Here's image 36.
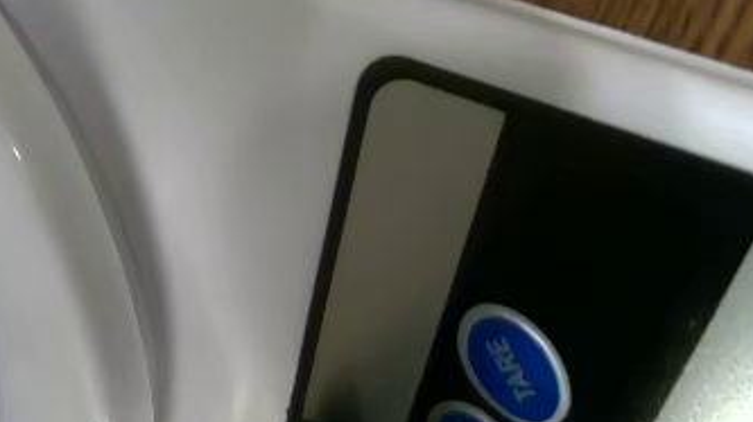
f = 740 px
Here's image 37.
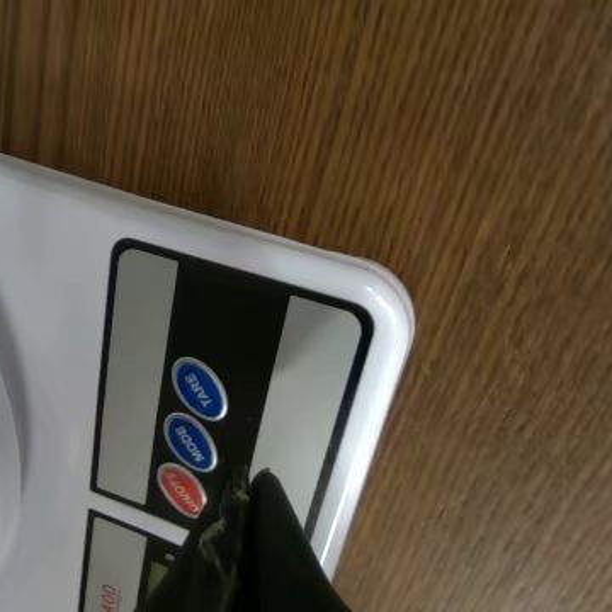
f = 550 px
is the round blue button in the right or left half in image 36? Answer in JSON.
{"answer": "right"}
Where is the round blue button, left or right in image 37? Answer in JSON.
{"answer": "left"}
